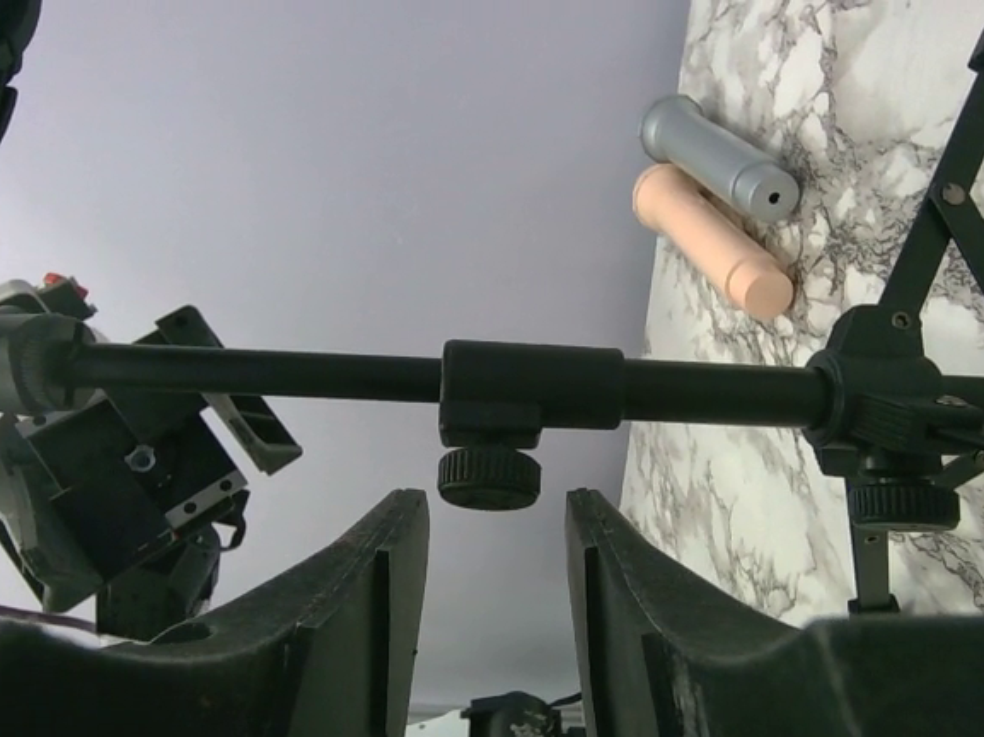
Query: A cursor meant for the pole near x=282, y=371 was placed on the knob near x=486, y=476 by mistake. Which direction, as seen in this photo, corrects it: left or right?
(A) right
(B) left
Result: (B) left
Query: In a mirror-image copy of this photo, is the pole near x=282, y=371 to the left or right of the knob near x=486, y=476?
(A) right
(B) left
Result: (A) right
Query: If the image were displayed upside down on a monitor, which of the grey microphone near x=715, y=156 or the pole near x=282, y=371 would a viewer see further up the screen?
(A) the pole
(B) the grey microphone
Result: (A) the pole
